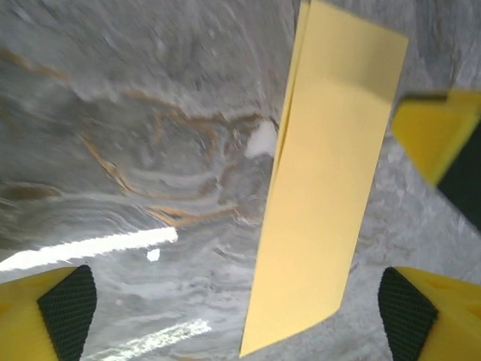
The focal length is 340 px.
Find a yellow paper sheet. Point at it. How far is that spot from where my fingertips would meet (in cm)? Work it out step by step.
Where the fingertips would meet: pixel (236, 285), depth ≈ 9.3 cm
Yellow paper sheet: pixel (348, 60), depth ≈ 17.4 cm
Forward = object depth - fingertip depth = 17.4 - 9.3 = 8.1 cm
Right of the fingertips ≈ 5.9 cm
Down from the fingertips ≈ -8.6 cm
Straight-line distance = sqrt(forward^2 + right^2 + down^2) = sqrt(8.1^2 + 5.9^2 + (-8.6)^2) = 13.2 cm
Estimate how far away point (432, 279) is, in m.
0.081
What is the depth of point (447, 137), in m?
0.134
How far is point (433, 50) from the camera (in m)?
0.228
